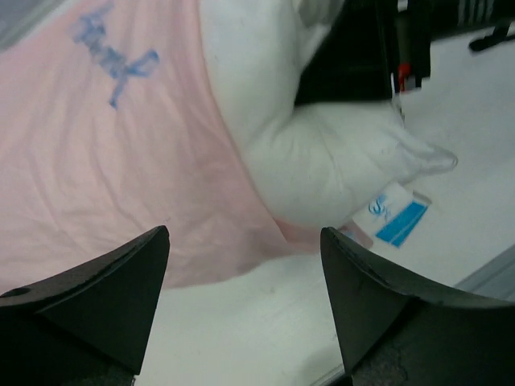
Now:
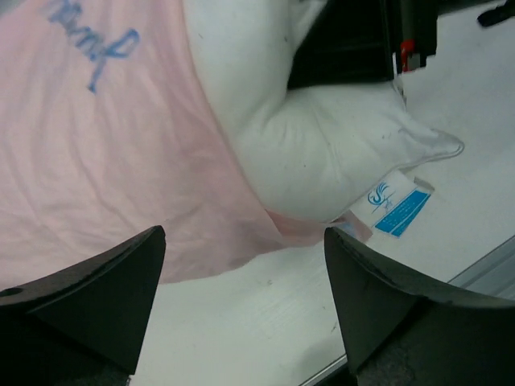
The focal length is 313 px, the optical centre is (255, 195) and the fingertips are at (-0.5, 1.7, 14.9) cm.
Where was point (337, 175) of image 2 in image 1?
[340, 186]
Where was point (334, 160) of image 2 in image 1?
[337, 172]
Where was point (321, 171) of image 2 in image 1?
[325, 182]
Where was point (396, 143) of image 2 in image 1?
[394, 157]
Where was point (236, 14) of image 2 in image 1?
[249, 38]
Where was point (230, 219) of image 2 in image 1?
[240, 226]
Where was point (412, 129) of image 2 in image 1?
[409, 144]
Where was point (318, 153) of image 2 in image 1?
[322, 166]
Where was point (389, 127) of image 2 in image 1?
[387, 142]
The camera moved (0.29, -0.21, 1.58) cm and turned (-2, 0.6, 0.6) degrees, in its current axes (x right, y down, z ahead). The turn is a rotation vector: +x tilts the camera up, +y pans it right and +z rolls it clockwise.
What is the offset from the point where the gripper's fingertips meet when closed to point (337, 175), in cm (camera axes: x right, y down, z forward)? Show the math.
Match in image 1: (340, 186)
Lens distortion: small
Without the rotation = (340, 186) rotated by (2, -0.6, -0.6) degrees = (336, 174)
Shift in x = 336 - 337 = -1 px, too small to triangulate
Depth by eye ≈ 21.7 cm
Right of the camera = (x - centre x) * depth / focal length = (337 - 255) * 21.7 / 313 = 5.7 cm
Down from the camera = (y - centre y) * depth / focal length = (175 - 195) * 21.7 / 313 = -1.4 cm
Offset = (right, down, depth) - fingertips = (5.7, -1.4, 21.7) - (-0.5, 1.7, 14.9) = (6.2, -3.1, 6.8) cm
Would closing now pinch that exact spot? no
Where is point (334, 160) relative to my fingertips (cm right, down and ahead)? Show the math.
Match in image 1: (337, 172)
Lens distortion: small
Without the rotation = (337, 172) rotated by (2, -0.6, -0.6) degrees = (333, 160)
Shift in x = 333 - 334 = -1 px, too small to triangulate
Depth by eye ≈ 21.5 cm
Right of the camera = (x - centre x) * depth / focal length = (334 - 255) * 21.5 / 313 = 5.4 cm
Down from the camera = (y - centre y) * depth / focal length = (160 - 195) * 21.5 / 313 = -2.4 cm
Offset = (right, down, depth) - fingertips = (5.4, -2.4, 21.5) - (-0.5, 1.7, 14.9) = (5.9, -4.1, 6.6) cm
Would closing now pinch that exact spot? no
